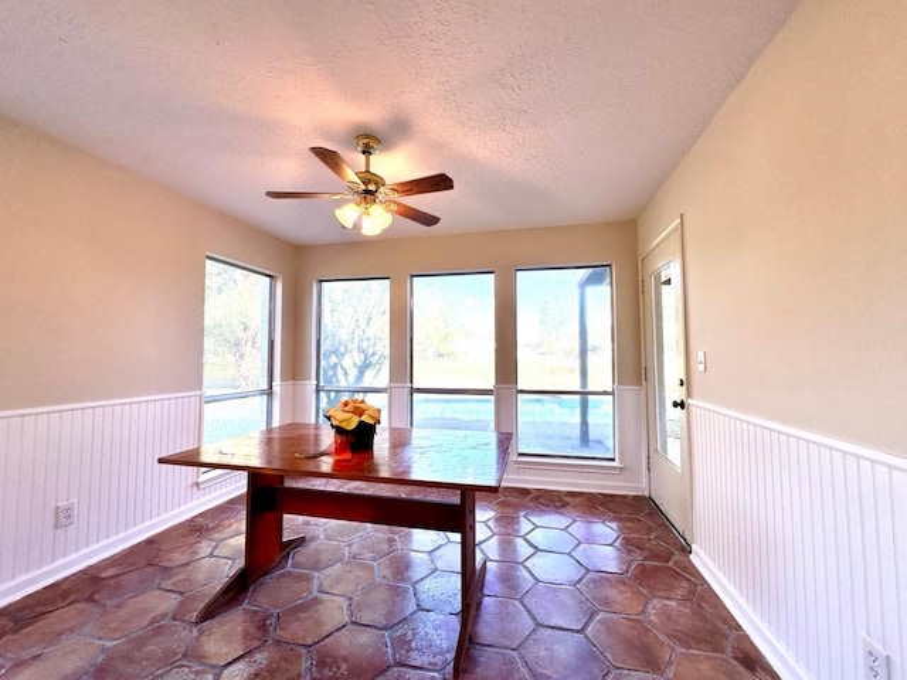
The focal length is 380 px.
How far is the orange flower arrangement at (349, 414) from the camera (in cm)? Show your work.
Endpoints: (327, 419), (380, 409)
Real size ≈ 27.3 cm
Size in pixels = √((380 − 327)² + (419 − 409)²) = 54 px
Depth = focal length × real size / size in pixels = 380 × 27.3 / 54 = 192.1 cm
